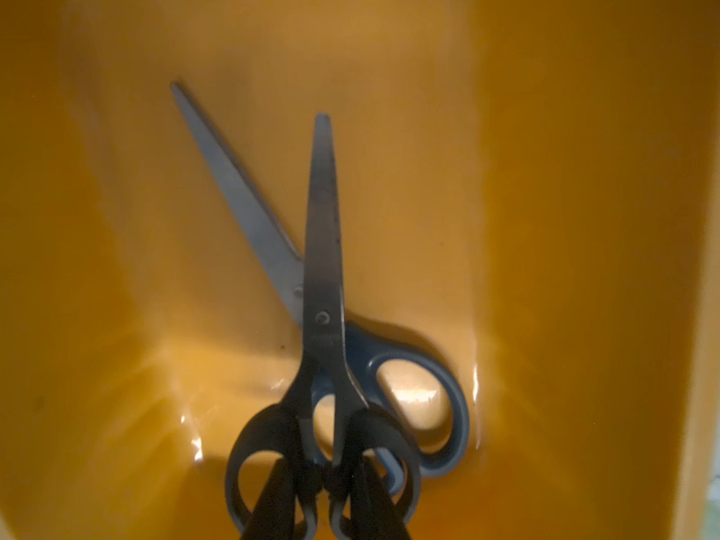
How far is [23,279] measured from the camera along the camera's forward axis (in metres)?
0.08

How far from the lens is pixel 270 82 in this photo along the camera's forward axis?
10.1cm

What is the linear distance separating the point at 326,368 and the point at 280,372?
4.5 centimetres

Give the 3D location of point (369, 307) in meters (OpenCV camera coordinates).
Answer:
(0.003, 0.014, 0.119)

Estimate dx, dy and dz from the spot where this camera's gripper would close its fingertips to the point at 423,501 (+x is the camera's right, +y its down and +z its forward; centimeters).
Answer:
(4.0, 4.4, 4.6)

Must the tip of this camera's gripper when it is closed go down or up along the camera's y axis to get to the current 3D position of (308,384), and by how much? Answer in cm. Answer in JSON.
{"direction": "up", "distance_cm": 2.3}

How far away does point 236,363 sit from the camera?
4.85 inches

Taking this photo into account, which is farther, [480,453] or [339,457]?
[480,453]

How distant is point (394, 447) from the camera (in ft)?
0.27

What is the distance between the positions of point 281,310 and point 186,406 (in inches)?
2.50

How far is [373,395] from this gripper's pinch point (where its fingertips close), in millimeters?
38

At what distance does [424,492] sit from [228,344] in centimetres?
10.9

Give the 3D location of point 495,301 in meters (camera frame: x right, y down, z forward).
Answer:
(0.049, 0.011, 0.120)

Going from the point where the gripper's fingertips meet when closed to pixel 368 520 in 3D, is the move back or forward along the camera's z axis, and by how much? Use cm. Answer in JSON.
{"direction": "back", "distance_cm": 2.7}

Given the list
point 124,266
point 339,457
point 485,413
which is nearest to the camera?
point 339,457

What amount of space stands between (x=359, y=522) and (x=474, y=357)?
7.5cm

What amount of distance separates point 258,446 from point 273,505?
0.050 ft

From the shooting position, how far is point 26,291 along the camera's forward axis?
0.08 m

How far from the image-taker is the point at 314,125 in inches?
4.06

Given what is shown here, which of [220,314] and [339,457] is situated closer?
[339,457]

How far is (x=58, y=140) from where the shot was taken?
0.09 m

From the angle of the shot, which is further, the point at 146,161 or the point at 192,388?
the point at 192,388

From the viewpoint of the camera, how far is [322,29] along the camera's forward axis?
3.87 inches

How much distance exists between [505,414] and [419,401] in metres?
0.03

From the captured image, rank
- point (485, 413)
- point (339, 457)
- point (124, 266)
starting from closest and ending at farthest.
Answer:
1. point (339, 457)
2. point (124, 266)
3. point (485, 413)

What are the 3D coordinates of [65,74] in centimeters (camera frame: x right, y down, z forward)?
(-10.2, -6.4, 9.6)

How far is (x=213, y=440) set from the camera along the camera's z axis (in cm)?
13.0
